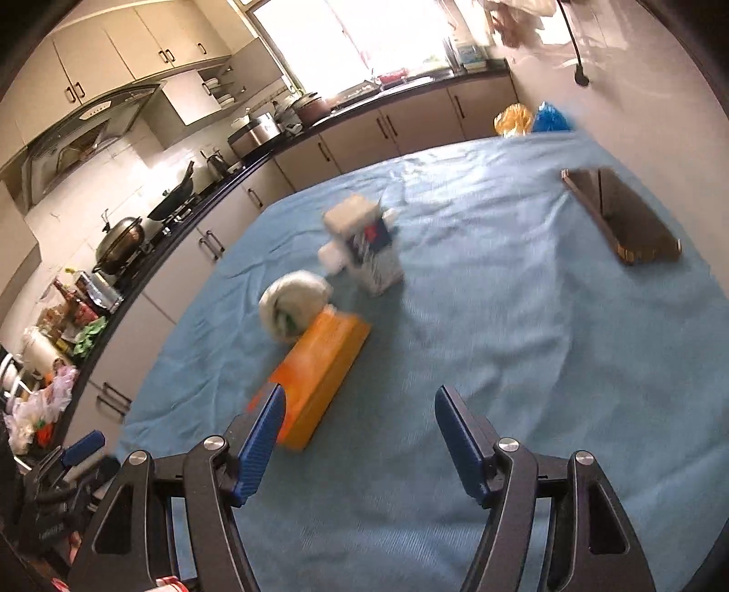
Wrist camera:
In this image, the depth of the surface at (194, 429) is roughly 230 millimeters.
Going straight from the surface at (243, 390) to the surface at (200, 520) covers 209 millimeters.
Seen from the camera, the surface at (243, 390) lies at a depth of 238 millimeters.
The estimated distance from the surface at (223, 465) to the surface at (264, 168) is 1706 millimeters.
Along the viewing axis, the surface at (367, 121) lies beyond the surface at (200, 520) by 1161 millimeters.
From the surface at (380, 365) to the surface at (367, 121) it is 1453 millimeters.
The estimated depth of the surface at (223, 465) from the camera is 67 millimeters.
